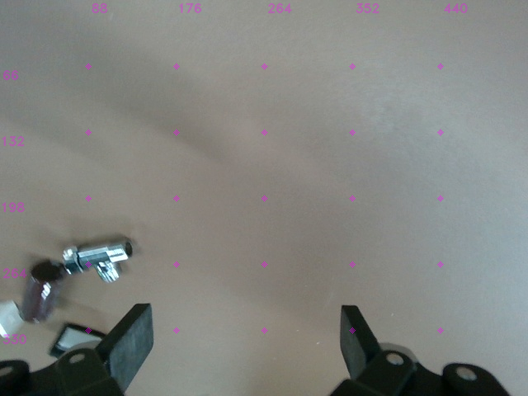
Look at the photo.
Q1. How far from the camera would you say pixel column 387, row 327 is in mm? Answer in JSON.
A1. {"value_mm": 382}

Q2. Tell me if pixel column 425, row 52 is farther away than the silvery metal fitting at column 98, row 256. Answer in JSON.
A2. {"value": false}

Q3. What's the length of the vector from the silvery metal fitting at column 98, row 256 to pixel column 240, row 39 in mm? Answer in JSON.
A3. {"value_mm": 226}

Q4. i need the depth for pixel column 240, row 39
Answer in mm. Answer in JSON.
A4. {"value_mm": 230}

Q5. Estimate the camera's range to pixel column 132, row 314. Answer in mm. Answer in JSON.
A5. {"value_mm": 136}

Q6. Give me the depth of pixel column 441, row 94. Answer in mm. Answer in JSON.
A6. {"value_mm": 254}

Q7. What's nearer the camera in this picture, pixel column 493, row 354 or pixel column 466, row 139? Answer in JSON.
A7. {"value": "pixel column 466, row 139"}

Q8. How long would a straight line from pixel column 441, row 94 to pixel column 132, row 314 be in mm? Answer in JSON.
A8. {"value_mm": 266}

